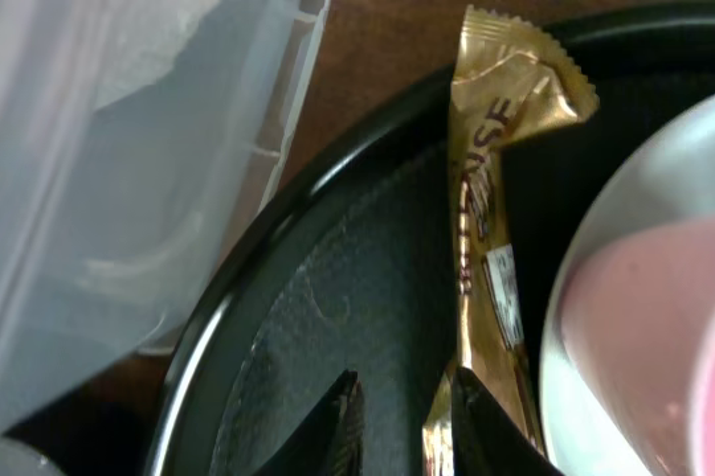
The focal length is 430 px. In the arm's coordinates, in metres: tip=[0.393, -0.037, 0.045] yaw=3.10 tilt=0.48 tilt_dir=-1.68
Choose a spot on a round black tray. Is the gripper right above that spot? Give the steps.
Round black tray: pixel (326, 302)
Where the gripper would land: (403, 341)
Error right in the picture ≈ -0.027 m
Error up in the picture ≈ 0.013 m
Picture right, in the arm's axes = (cos(yaw), sin(yaw)) = (cos(3.10), sin(3.10)) = (-0.999, 0.042)
Picture up, in the arm's axes = (-sin(yaw), cos(yaw)) = (-0.042, -0.999)
Move = error right × picture right + error up × picture up = -0.027 × (-0.999, 0.042) + 0.013 × (-0.042, -0.999) = (0.026, -0.014) m
Target = tip + move = (0.393, -0.037) + (0.026, -0.014) = (0.419, -0.051) m
Distance to move = √(0.026² + (-0.014)²) = 0.030 m
Lined up (within 0.02 m)? 0.030 ≥ 0.02, so no
